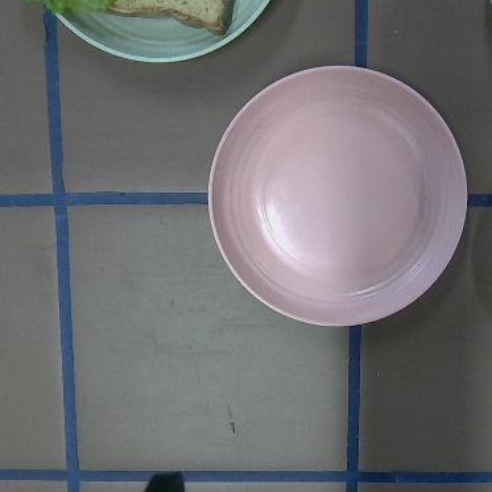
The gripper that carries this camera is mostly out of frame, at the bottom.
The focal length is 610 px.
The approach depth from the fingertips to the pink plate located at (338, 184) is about 34.8cm.
